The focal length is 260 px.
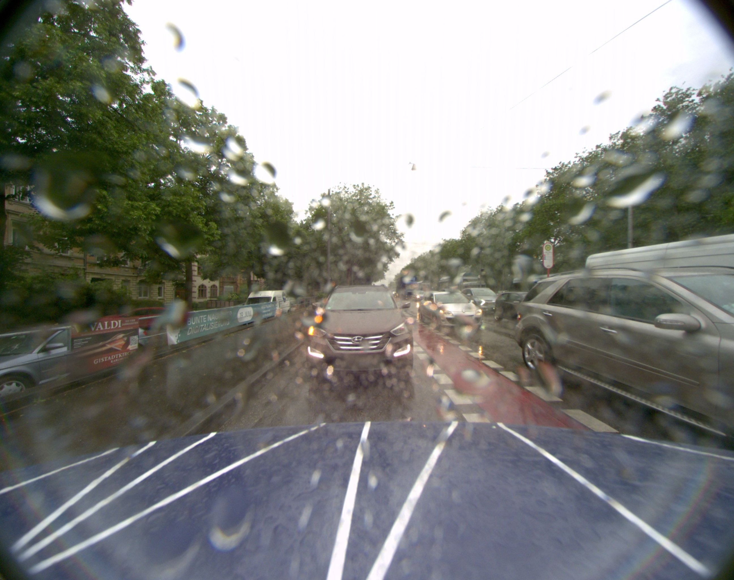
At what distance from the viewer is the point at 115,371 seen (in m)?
4.68

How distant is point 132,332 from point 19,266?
25.9 feet

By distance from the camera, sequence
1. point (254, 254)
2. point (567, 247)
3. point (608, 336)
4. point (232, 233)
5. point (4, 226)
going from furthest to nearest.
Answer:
point (567, 247) > point (254, 254) > point (232, 233) > point (4, 226) > point (608, 336)

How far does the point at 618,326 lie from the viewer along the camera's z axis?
303cm

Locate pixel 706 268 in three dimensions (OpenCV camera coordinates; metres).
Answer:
(6.08, -0.44, 4.64)

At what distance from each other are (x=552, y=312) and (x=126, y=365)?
767 cm

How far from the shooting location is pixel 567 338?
12.2 ft

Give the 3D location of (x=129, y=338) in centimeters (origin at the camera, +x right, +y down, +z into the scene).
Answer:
(-456, 86, 491)

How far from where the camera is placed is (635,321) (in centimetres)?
306

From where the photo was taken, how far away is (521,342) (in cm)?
480

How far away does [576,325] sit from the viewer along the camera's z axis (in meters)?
3.60

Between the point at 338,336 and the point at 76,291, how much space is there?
75.3 ft

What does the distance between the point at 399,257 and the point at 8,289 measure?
45.2 meters

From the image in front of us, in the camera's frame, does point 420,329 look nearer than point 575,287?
No

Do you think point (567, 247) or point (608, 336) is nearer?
point (608, 336)

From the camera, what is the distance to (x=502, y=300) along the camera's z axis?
39.8ft

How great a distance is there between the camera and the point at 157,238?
1217 cm

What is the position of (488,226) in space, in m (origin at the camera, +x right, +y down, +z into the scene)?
(27.20, -15.13, 58.43)

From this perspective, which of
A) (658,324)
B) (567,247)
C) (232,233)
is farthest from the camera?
(567,247)

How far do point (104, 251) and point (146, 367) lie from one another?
5.99m

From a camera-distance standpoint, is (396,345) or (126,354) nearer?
(396,345)

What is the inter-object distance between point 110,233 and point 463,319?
462 inches

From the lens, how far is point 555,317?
4.11m
